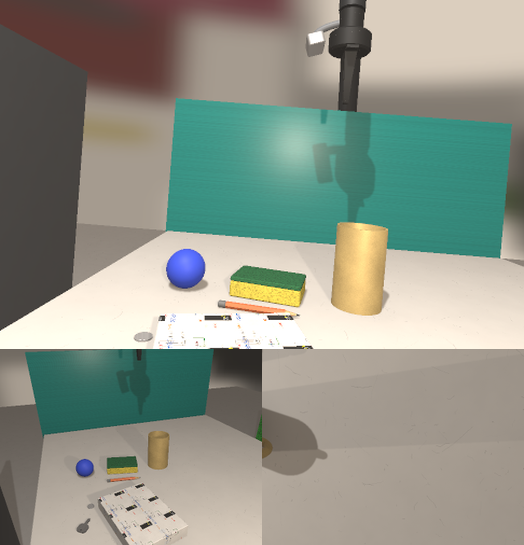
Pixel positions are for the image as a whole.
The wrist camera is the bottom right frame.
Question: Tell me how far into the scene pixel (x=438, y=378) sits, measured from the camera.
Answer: roughly 42.5 cm

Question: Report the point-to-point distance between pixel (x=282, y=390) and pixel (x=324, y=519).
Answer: roughly 17.3 cm

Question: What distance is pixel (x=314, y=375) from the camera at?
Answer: roughly 42.9 cm

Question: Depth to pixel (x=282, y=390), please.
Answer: roughly 43.4 cm

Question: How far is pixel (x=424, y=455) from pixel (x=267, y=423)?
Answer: roughly 19.7 cm

